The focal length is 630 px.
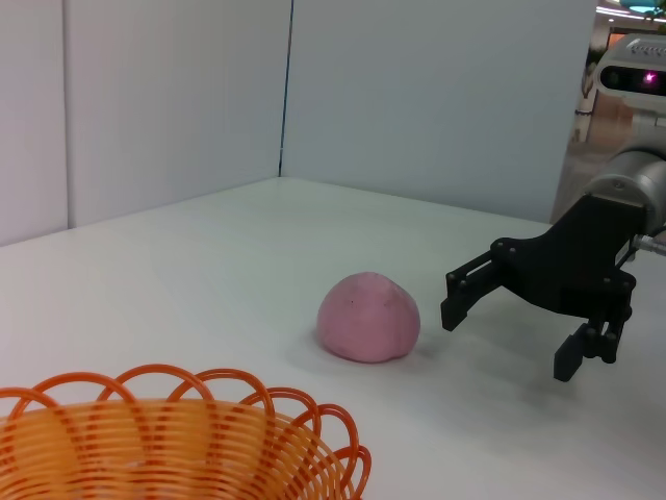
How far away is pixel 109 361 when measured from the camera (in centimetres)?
35.5

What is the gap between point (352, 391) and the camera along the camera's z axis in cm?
34.8

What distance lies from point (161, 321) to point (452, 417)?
0.634ft

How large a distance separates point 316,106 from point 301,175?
9.5 centimetres

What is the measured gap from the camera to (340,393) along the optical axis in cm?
34.6

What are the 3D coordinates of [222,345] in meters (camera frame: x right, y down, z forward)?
(-0.063, 0.056, 0.387)

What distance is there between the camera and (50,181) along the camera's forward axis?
1.777 ft

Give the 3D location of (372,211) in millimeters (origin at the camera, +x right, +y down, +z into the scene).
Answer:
(54, -48, 741)

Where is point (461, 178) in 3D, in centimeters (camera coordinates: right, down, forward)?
(17.1, -9.4, 80.2)

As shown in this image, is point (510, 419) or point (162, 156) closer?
point (510, 419)

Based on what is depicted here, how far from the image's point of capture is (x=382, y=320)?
1.199 ft

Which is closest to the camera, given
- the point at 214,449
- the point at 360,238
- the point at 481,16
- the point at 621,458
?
the point at 214,449

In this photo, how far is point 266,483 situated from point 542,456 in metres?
0.138

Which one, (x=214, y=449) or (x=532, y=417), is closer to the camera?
(x=214, y=449)

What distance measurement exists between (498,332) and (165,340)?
22.4 cm

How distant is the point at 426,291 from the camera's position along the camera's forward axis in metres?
0.508

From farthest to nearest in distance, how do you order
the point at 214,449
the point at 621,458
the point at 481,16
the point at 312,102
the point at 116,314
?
the point at 312,102 > the point at 481,16 > the point at 116,314 > the point at 621,458 > the point at 214,449

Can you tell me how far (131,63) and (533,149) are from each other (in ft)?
1.528

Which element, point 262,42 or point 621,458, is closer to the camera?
point 621,458

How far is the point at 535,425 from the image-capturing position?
0.333 meters

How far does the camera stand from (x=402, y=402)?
34.2 cm

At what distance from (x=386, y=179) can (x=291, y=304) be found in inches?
16.37

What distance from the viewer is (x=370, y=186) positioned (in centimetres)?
84.4
